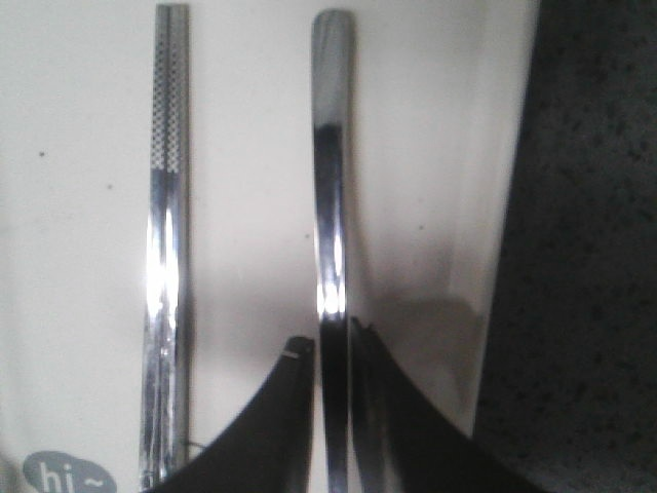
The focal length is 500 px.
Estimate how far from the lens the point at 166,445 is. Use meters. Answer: approx. 0.146 meters
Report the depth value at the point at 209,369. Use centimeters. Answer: approx. 14.1 centimeters
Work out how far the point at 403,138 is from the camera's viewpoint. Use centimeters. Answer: approx. 12.2 centimeters
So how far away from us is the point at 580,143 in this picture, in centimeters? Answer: approx. 11.6 centimeters
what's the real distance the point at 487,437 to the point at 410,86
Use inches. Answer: approx. 3.5 inches
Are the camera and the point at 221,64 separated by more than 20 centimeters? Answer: no
